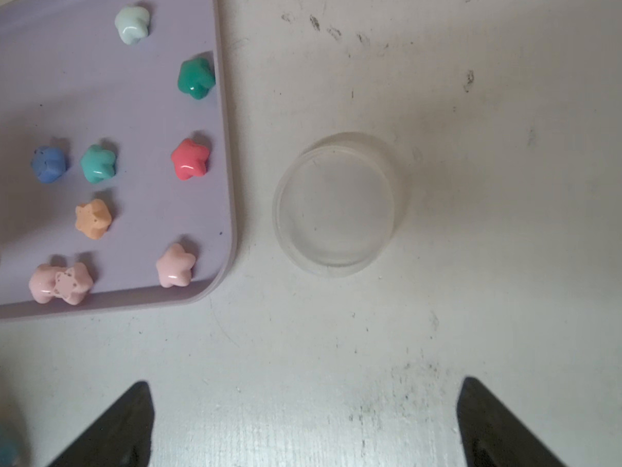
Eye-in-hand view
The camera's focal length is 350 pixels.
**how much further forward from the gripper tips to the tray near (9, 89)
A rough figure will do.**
0.22 metres forward.

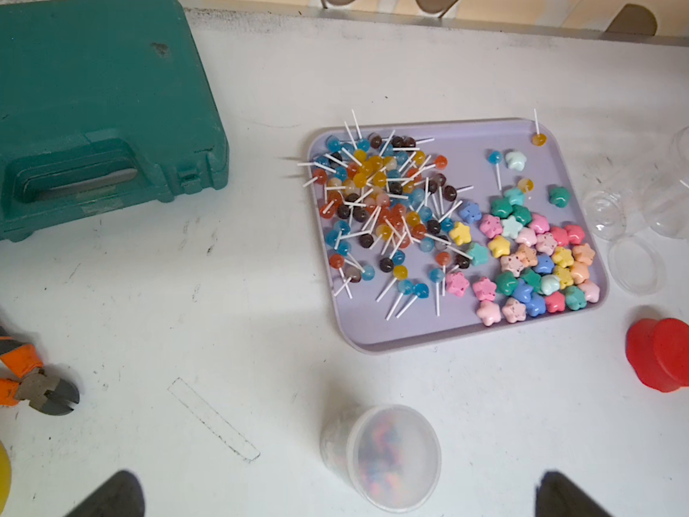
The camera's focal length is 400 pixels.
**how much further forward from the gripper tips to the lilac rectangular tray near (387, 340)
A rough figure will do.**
0.24 metres forward.

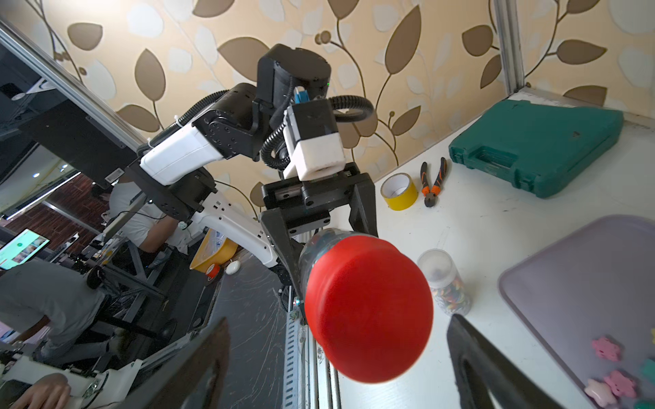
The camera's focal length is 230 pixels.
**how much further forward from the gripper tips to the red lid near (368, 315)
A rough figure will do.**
0.01 metres forward.

